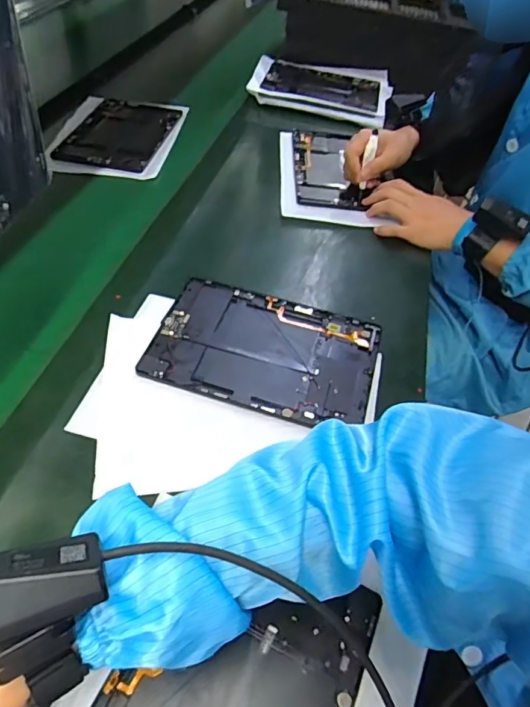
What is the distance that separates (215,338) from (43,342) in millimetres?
183

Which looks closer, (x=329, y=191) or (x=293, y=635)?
(x=293, y=635)

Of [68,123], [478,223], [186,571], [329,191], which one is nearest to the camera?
[186,571]

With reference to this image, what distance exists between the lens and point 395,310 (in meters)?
0.564

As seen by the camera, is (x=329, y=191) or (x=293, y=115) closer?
(x=329, y=191)

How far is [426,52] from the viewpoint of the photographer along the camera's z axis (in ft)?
2.783

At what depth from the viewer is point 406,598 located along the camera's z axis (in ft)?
0.920

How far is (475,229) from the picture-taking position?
632 millimetres

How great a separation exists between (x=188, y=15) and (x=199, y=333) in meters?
1.231

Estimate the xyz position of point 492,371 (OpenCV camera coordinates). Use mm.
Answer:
(381, 30, 794)

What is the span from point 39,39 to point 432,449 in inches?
66.56

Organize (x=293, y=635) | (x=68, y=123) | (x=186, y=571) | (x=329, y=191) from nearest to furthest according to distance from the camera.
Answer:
(x=186, y=571), (x=293, y=635), (x=329, y=191), (x=68, y=123)

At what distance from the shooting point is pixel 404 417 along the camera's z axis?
279mm

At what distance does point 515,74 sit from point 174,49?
918mm

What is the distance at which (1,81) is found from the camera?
32.9 cm

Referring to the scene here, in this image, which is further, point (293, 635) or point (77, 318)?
point (77, 318)

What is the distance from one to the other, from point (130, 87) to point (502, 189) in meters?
0.861

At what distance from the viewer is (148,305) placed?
0.549 metres

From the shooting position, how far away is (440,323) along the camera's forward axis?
813 millimetres

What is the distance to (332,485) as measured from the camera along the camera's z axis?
10.67 inches

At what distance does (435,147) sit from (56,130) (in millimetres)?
667

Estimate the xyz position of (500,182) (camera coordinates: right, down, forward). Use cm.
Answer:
(34.4, -25.1, 69.4)

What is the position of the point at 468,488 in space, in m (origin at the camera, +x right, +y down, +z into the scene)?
(0.104, 0.069, 0.242)
